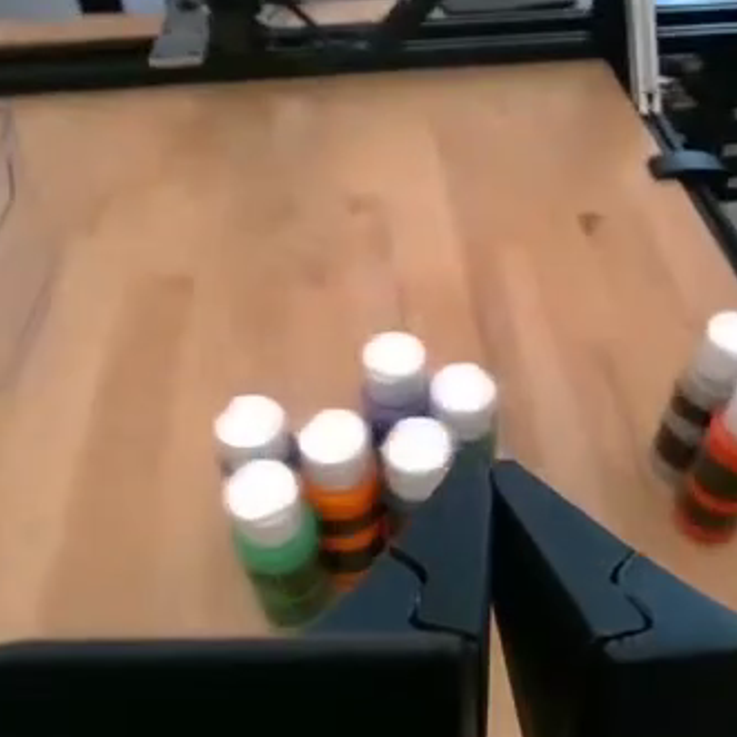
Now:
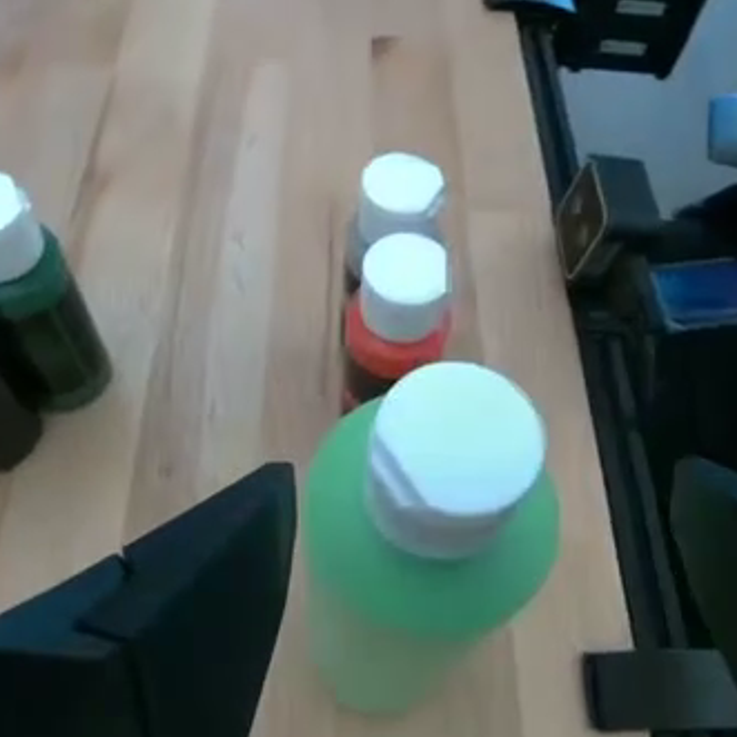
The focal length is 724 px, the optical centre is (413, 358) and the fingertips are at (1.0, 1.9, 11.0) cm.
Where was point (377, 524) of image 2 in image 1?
out of view
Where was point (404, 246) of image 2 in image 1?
out of view
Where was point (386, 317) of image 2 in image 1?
out of view
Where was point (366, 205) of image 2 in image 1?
[712, 353]
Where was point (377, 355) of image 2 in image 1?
out of view
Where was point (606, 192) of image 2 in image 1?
out of view
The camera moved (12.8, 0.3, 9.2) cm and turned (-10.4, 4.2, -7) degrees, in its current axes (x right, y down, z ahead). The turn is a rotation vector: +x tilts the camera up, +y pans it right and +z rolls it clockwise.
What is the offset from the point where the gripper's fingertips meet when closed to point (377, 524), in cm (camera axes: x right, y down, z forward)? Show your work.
In image 1: out of view, so can't triangulate
Depth ≈ 12.3 cm
Right of the camera = (x − centre x) × depth ÷ focal length = (377 − 413) × 12.3 ÷ 724 = -0.6 cm
Down from the camera = (y − centre y) × depth ÷ focal length = (524 − 358) × 12.3 ÷ 724 = 2.8 cm
From the fingertips = (right, down, depth) − fingertips = (-0.6, 2.8, 12.3) − (1.0, 1.9, 11.0) = (-1.6, 0.9, 1.3) cm
Would the fingertips close on that exact spot? maybe
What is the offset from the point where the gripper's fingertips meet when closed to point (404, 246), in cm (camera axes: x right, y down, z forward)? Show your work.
In image 1: out of view, so can't triangulate
Depth ≈ 21.8 cm
Right of the camera = (x − centre x) × depth ÷ focal length = (404 − 413) × 21.8 ÷ 724 = -0.3 cm
Down from the camera = (y − centre y) × depth ÷ focal length = (246 − 358) × 21.8 ÷ 724 = -3.4 cm
From the fingertips = (right, down, depth) − fingertips = (-0.3, -3.4, 21.8) − (1.0, 1.9, 11.0) = (-1.3, -5.3, 10.8) cm
Would the fingertips close on that exact spot? no
